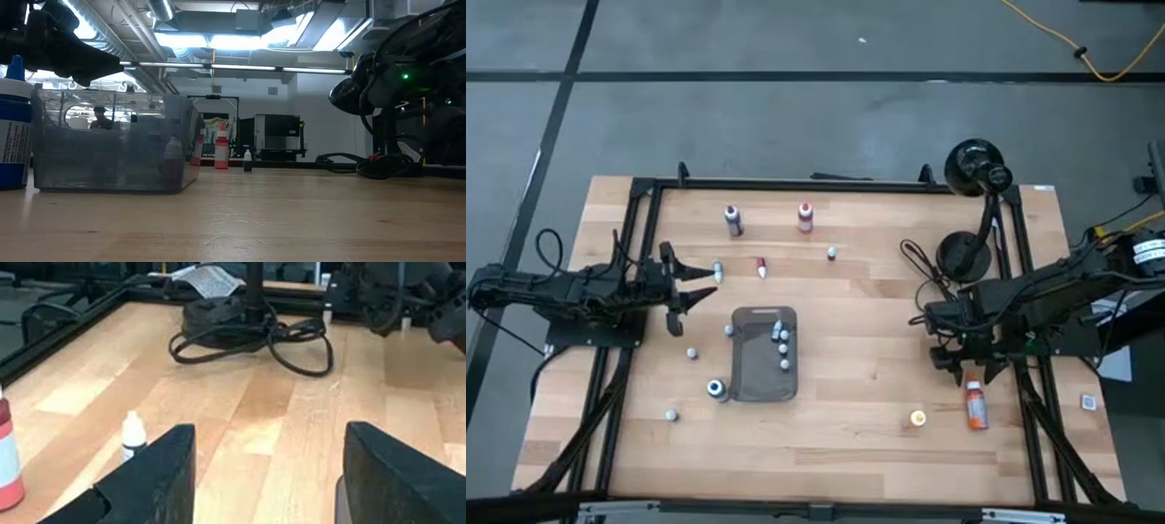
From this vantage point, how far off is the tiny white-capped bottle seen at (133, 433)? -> 0.41 m
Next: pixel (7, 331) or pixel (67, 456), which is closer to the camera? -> pixel (67, 456)
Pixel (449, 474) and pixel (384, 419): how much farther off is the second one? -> 0.42 m
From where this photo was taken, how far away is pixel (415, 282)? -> 0.49 m
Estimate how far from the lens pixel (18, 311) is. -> 3.36 m
